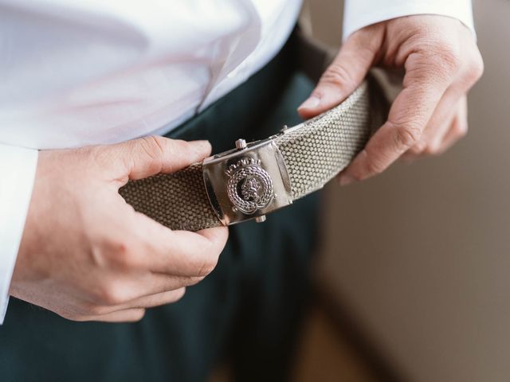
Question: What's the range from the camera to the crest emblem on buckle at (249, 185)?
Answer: 487 millimetres.

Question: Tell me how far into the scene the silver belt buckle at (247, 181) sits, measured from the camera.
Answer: 486 millimetres.

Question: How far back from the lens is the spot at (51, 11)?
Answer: 443 millimetres.

